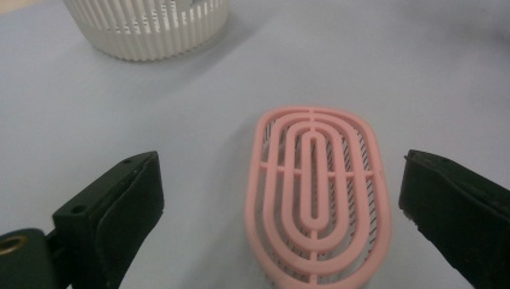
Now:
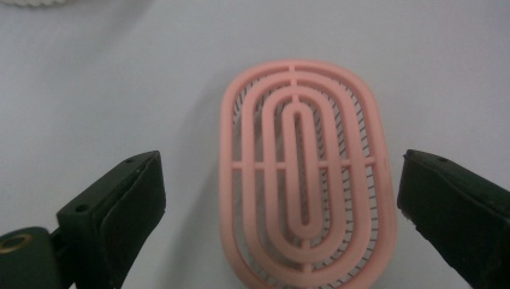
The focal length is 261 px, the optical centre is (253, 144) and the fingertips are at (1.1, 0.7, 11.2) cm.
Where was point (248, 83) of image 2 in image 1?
[277, 117]
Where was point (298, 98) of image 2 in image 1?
[315, 129]
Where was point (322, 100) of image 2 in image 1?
[334, 132]
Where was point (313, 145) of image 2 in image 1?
[324, 159]
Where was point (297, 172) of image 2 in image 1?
[310, 179]
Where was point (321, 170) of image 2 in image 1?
[330, 179]
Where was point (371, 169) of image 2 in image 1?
[370, 181]
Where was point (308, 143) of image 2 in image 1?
[320, 158]
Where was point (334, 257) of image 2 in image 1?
[338, 250]
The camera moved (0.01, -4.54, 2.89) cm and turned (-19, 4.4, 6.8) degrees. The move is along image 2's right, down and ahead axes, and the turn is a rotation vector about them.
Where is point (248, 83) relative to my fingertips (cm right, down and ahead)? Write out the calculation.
Same point in image 1: (277, 117)
Lens distortion: small
With the camera's turn undone = (277, 117) rotated by (19, -4.4, -6.8) degrees = (249, 21)
Disparity in y = 21 - 83 = -62 px
Pixels from centre = 21 - 144 = -123 px
Depth = (focal length * move down - pixels from centre * move ahead) / disparity = (261 * (-4.54) - (-123) * 2.89) / (-62) = (-1184.94 - (-355.47)) / (-62) = -829.47 / (-62) = 13.4 cm
Right of the camera = (x - centre x) * depth / focal length = (248 - 253) * 13.4 / 261 = -0.3 cm
Down from the camera = (y - centre y) * depth / focal length = (83 - 144) * 13.4 / 261 = -3.1 cm
Offset = (right, down, depth) - fingertips = (-0.3, -3.1, 13.4) - (1.1, 0.7, 11.2) = (-1.4, -3.8, 2.2) cm
Is that point where the fingertips would close? no
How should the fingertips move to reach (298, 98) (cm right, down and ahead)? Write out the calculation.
Same point in image 1: (315, 129)
Lens distortion: small
With the camera's turn undone = (315, 129) rotated by (19, -4.4, -6.8) degrees = (291, 31)
Disparity in y = 31 - 98 = -67 px
Pixels from centre = 31 - 144 = -113 px
Depth = (focal length * move down - pixels from centre * move ahead) / disparity = (261 * (-4.54) - (-113) * 2.89) / (-67) = (-1184.94 - (-326.57)) / (-67) = -858.37 / (-67) = 12.8 cm
Right of the camera = (x - centre x) * depth / focal length = (298 - 253) * 12.8 / 261 = 2.2 cm
Down from the camera = (y - centre y) * depth / focal length = (98 - 144) * 12.8 / 261 = -2.3 cm
Offset = (right, down, depth) - fingertips = (2.2, -2.3, 12.8) - (1.1, 0.7, 11.2) = (1.1, -3.0, 1.6) cm
Is that point where the fingertips would close? no
